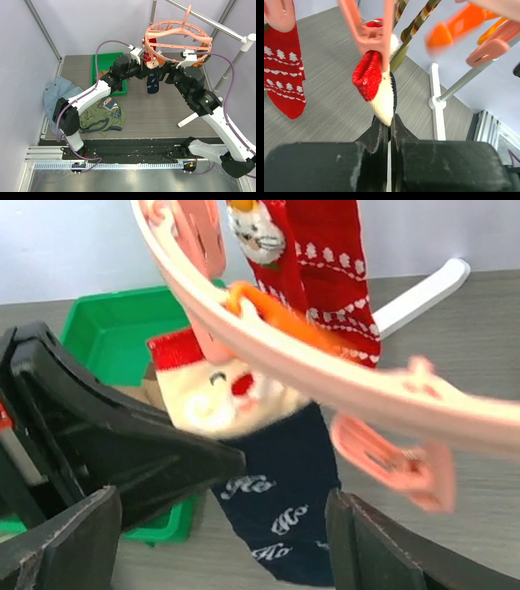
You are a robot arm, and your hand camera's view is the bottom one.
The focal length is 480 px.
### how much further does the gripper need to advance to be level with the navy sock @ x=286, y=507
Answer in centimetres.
8.1 cm

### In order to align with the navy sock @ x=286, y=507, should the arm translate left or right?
right

